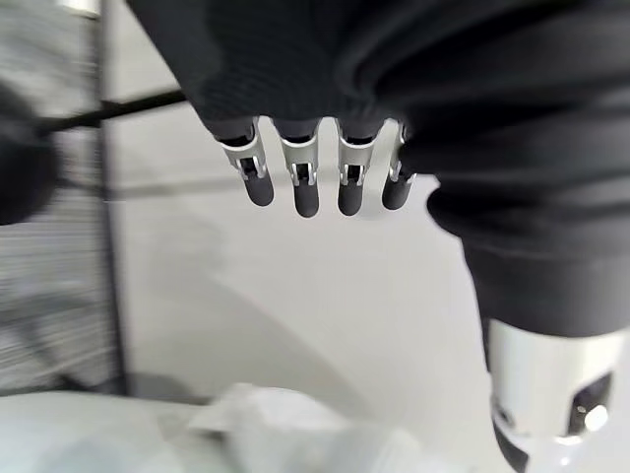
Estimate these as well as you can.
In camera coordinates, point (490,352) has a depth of 0.09 m.
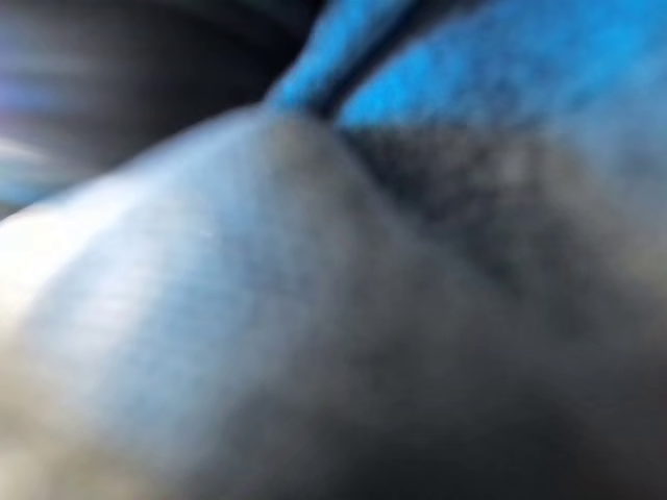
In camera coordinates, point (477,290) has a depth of 0.04 m.
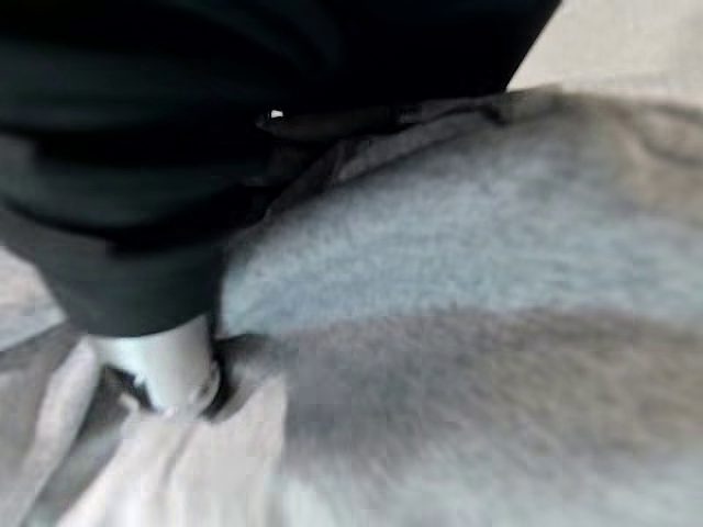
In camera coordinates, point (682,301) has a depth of 0.09 m.
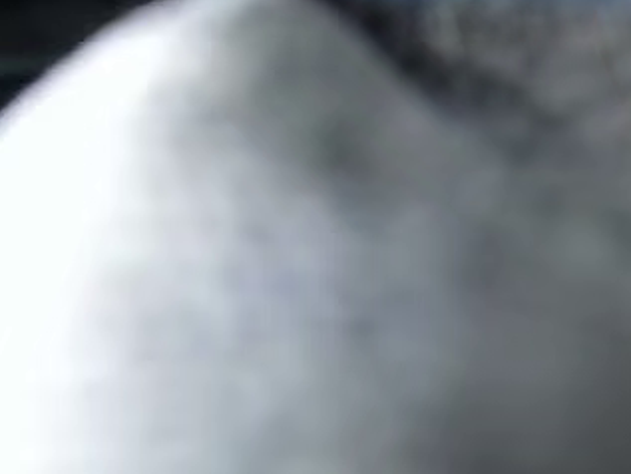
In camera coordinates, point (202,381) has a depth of 0.05 m.
